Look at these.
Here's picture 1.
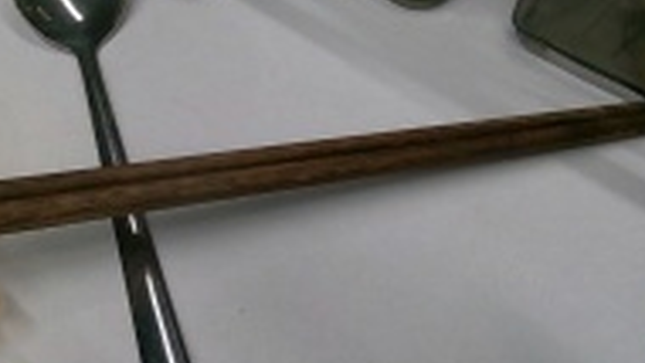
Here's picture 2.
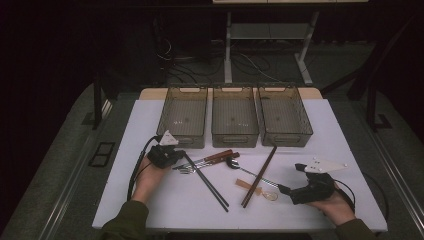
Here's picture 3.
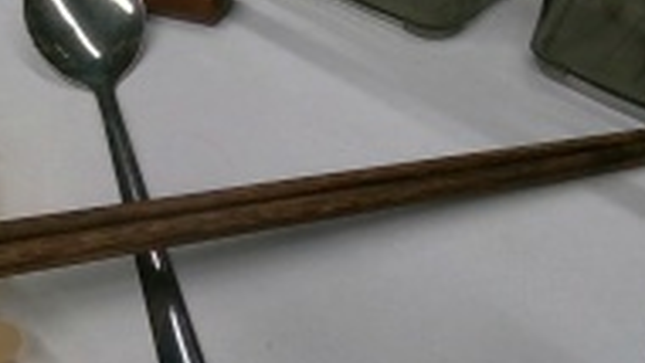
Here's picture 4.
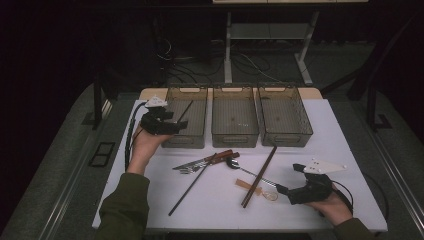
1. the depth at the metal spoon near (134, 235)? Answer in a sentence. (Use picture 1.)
Measured from the camera, the metal spoon near (134, 235) is 16.4 centimetres away.
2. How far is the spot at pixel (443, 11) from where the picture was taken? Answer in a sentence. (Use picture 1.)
From the lens, the spot at pixel (443, 11) is about 22.7 centimetres away.
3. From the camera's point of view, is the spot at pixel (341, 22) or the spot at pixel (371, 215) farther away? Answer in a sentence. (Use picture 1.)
Measured from the camera, the farther of the spot at pixel (371, 215) and the spot at pixel (341, 22) is the spot at pixel (341, 22).
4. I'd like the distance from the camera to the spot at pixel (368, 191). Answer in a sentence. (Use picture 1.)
The estimated depth of the spot at pixel (368, 191) from the camera is 17.9 centimetres.
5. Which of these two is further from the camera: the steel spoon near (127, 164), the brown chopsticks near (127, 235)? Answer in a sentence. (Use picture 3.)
When the steel spoon near (127, 164) and the brown chopsticks near (127, 235) are compared by camera distance, the farther is the steel spoon.
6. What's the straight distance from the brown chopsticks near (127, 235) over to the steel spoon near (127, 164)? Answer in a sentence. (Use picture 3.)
The vector from the brown chopsticks near (127, 235) to the steel spoon near (127, 164) has a length of 3.9 centimetres.
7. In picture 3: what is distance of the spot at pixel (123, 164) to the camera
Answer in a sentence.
The camera is separated from the spot at pixel (123, 164) by 18.6 centimetres.
